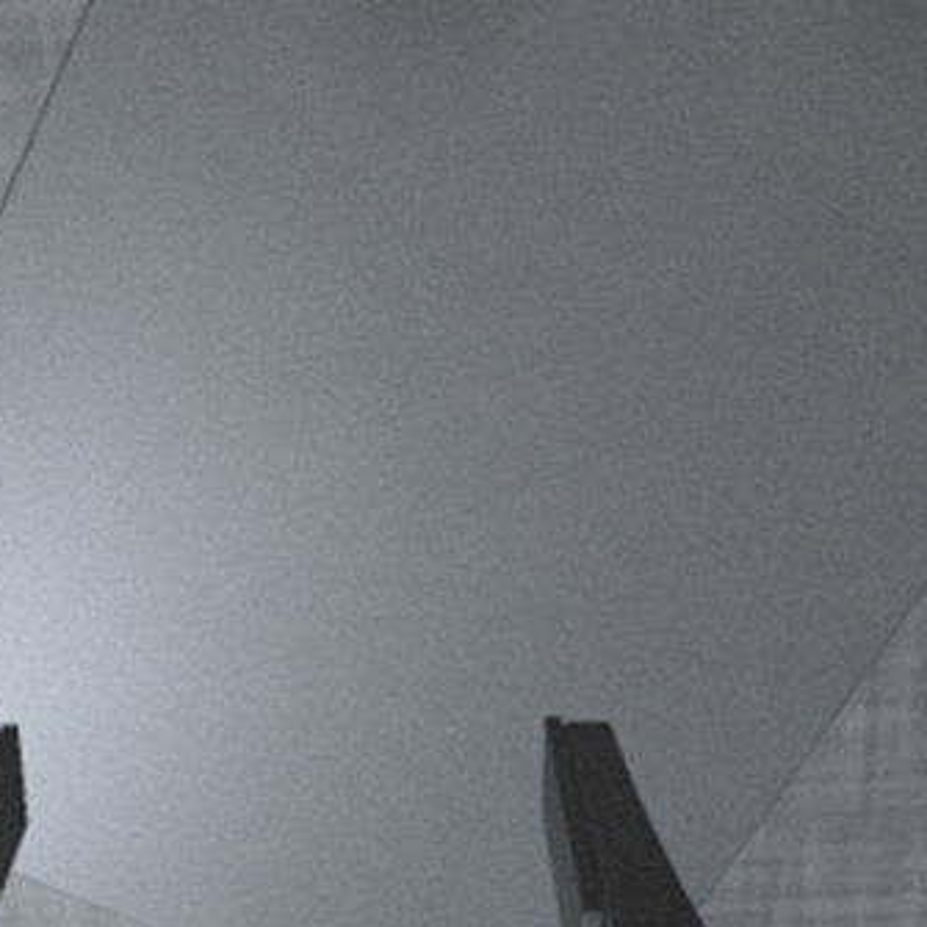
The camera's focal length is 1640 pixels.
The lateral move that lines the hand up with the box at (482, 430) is 2.3cm to the right.
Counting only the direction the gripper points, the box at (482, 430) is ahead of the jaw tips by 8.5cm.
